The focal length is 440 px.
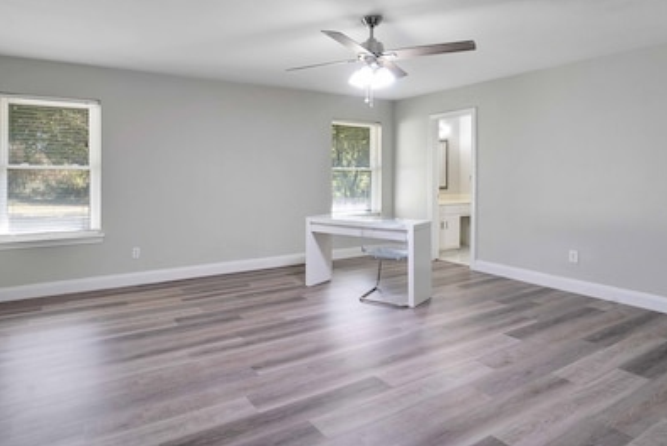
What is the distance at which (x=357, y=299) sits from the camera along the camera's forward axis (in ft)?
14.8

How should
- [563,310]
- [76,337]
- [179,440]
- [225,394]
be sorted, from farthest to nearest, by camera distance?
[563,310]
[76,337]
[225,394]
[179,440]

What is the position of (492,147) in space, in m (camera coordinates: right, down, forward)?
(1.98, -0.97, 5.60)

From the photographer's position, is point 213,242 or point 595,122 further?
point 213,242

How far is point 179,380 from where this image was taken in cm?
273

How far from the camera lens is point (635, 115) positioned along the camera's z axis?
429 centimetres

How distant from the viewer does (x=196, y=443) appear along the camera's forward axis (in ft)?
7.00

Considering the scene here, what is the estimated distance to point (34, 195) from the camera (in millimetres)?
4317

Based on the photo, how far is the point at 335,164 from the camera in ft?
21.5

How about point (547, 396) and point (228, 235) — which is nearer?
point (547, 396)

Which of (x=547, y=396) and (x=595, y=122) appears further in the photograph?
(x=595, y=122)

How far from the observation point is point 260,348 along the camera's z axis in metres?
3.24

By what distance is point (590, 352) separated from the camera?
332cm

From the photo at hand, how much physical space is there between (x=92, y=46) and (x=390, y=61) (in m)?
2.71

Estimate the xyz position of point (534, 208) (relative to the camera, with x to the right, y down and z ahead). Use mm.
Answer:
(2300, -195, 5235)

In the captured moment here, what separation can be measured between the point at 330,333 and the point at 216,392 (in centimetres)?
117

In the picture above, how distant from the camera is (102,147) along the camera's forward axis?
14.9 ft

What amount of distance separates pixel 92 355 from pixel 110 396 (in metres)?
0.67

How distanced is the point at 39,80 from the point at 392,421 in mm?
4499

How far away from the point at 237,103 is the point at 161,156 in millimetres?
1184

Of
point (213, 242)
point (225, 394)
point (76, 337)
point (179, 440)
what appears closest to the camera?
point (179, 440)

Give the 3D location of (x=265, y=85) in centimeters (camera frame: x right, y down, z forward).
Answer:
(-91, -183, 559)

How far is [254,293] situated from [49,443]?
8.72ft
